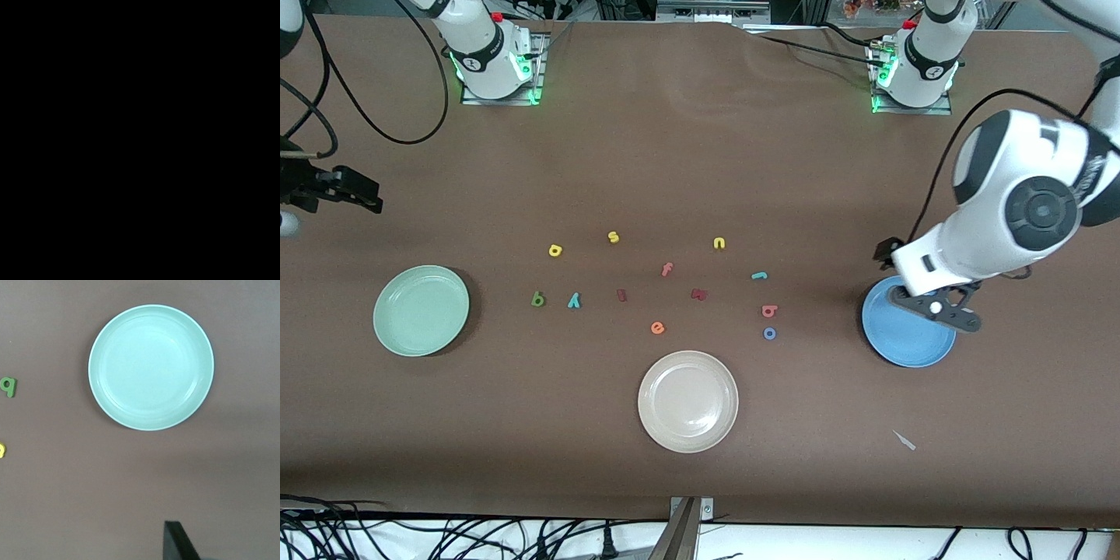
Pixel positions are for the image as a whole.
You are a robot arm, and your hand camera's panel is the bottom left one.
Q1. Relative to the hand, does the green plate near (151, 367) fall on the left or right? Answer in a sentence.
A1. Compared with the jaws, the green plate near (151, 367) is off to the right.

Q2. Advance the TCP 60cm along its approach direction: would it remain short of the green plate near (151, 367)? True or false?
A2. False.

Q3. In camera terms, does the TCP go up or down to point at the green plate near (151, 367)? Answer in a sentence.
A3. In the gripper's camera frame, the direction toward the green plate near (151, 367) is up.

